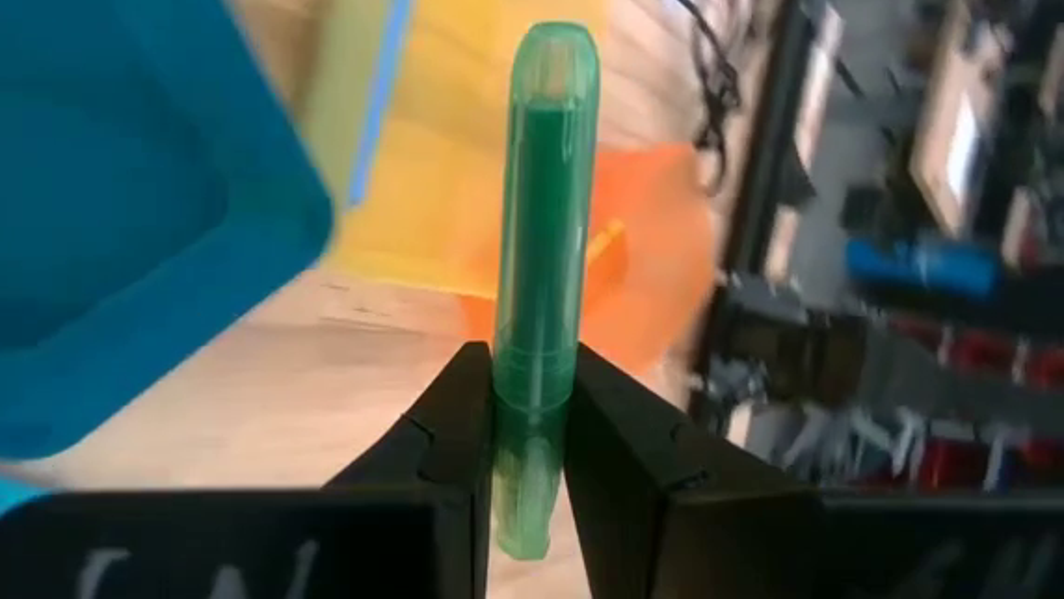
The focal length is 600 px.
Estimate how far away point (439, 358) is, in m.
0.368
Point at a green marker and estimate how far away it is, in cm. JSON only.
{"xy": [540, 209], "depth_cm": 7.6}
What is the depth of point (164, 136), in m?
0.239
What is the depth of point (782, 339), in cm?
57.0
